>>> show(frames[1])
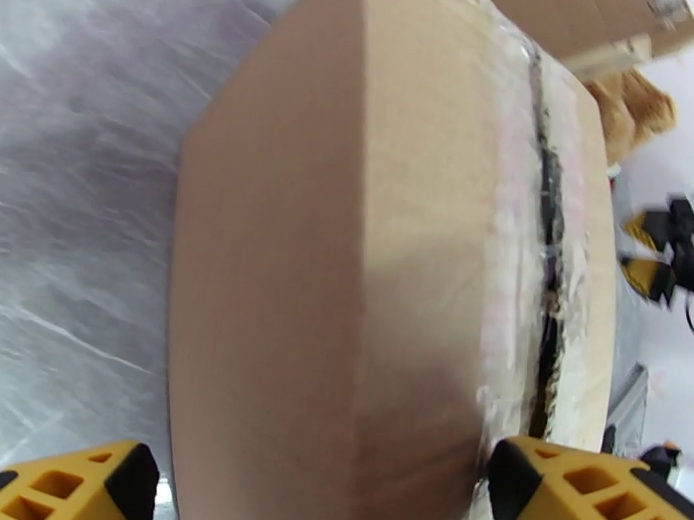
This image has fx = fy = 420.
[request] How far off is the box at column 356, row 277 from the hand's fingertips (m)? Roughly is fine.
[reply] About 0.05 m from the box at column 356, row 277.
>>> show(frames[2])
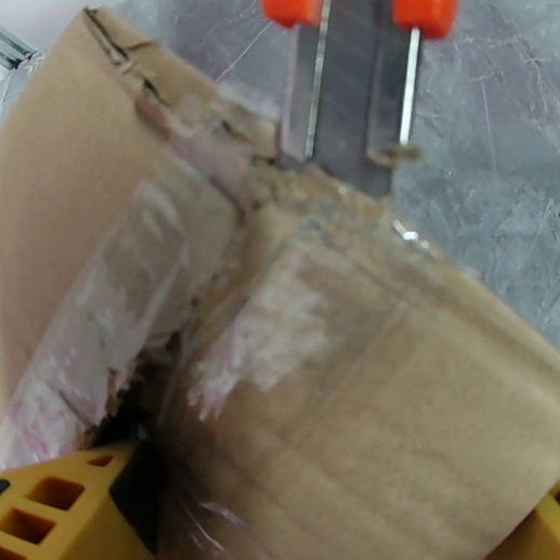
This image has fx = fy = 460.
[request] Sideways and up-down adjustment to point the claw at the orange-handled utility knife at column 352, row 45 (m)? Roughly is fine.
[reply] 0.00 m to the right and 0.08 m up, then it's aligned.
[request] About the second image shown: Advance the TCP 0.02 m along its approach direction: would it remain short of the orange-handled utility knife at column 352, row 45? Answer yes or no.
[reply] no
